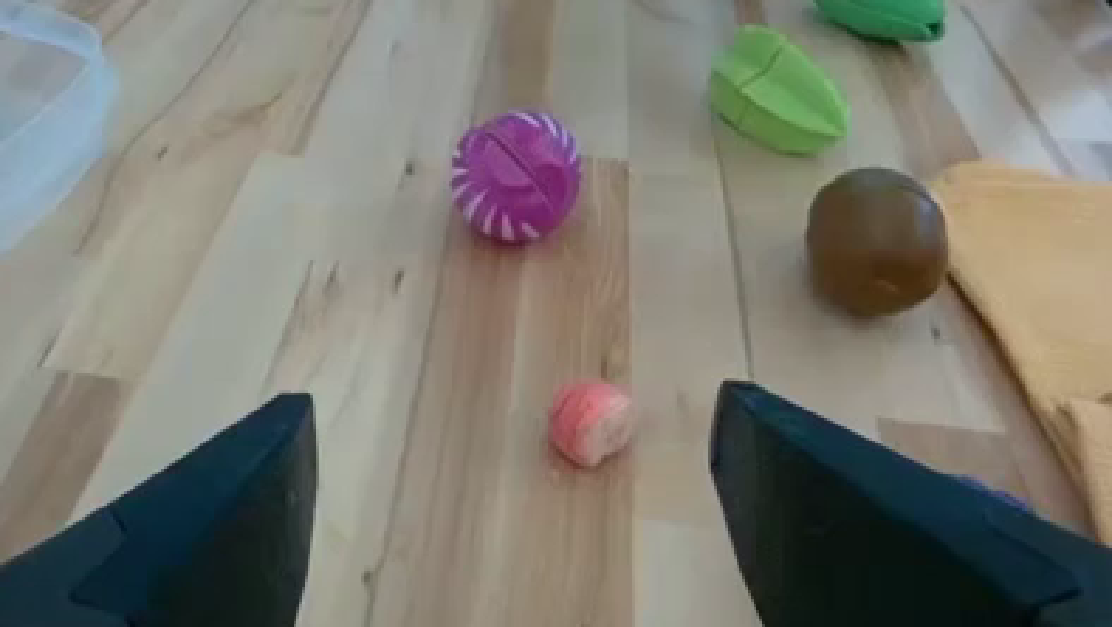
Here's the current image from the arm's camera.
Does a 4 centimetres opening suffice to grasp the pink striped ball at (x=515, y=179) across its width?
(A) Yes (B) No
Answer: B
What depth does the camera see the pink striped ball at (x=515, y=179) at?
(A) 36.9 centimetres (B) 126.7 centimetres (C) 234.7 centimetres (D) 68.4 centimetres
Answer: A
